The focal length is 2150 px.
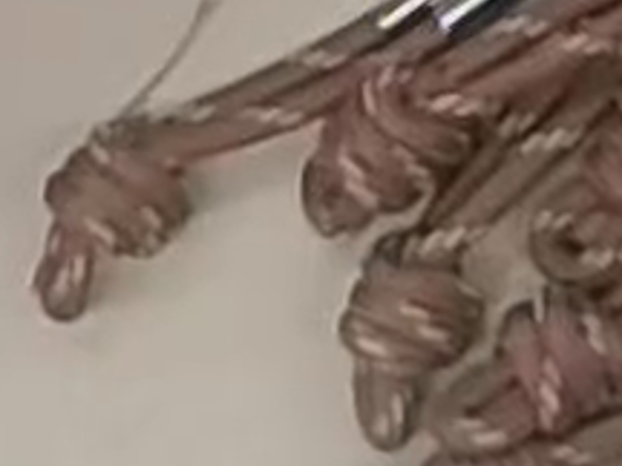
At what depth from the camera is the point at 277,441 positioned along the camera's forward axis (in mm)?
290

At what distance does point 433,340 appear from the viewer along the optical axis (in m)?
0.27

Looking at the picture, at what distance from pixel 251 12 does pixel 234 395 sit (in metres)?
0.05

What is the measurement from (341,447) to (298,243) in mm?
28

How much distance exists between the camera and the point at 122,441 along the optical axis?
29.5 centimetres

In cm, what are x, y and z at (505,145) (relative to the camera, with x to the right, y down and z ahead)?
(2.5, -1.1, 27.8)

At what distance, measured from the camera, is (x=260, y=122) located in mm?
280

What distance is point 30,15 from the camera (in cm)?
29.2

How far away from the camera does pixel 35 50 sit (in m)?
0.29

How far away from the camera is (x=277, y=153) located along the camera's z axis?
0.943 ft

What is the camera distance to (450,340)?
275mm

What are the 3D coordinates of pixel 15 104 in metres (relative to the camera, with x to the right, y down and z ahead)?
(-0.040, -0.018, 0.294)

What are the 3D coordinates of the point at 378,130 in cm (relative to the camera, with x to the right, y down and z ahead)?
(0.8, -1.3, 26.8)

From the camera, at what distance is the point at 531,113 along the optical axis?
27.9 centimetres
